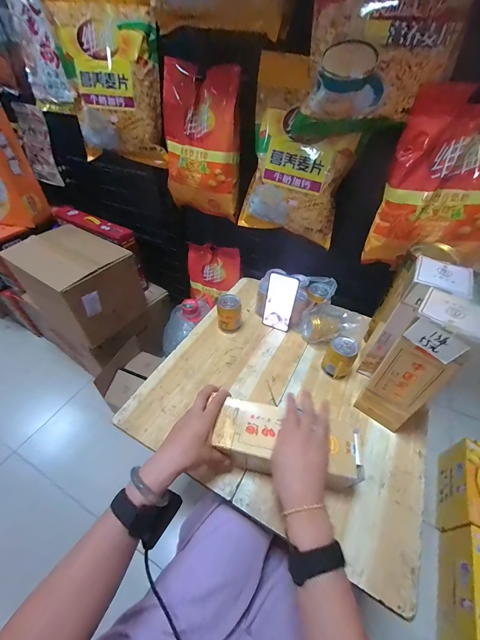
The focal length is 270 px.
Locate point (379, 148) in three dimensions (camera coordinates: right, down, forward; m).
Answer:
(0.340, -0.418, 0.657)

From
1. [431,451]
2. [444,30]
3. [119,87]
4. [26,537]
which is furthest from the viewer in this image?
[431,451]

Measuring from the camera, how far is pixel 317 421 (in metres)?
0.443

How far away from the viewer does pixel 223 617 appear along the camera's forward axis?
1.400 feet

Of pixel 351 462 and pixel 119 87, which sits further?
pixel 119 87

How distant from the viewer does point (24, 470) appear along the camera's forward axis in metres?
1.003

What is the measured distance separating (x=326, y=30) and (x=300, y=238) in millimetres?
450

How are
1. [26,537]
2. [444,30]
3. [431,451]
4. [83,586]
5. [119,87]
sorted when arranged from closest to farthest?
[83,586], [444,30], [119,87], [26,537], [431,451]

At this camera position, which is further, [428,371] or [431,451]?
[431,451]

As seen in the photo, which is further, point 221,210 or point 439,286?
point 221,210

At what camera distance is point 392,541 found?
43.1 cm

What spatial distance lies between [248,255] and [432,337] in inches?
24.99

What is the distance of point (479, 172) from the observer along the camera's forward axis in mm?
524

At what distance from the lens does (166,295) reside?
1.175 m

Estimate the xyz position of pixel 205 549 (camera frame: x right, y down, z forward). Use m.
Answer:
(-0.060, 0.402, 0.471)

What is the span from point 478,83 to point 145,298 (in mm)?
1062

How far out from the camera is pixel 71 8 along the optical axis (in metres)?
0.620

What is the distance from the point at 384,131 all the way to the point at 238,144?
35.0 cm

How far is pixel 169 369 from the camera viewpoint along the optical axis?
653 mm

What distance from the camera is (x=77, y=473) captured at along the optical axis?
1.057m

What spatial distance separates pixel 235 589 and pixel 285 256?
79.9 cm

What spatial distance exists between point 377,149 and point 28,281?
4.287 ft

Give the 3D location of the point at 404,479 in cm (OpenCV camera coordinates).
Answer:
(30.3, 29.4, 49.7)
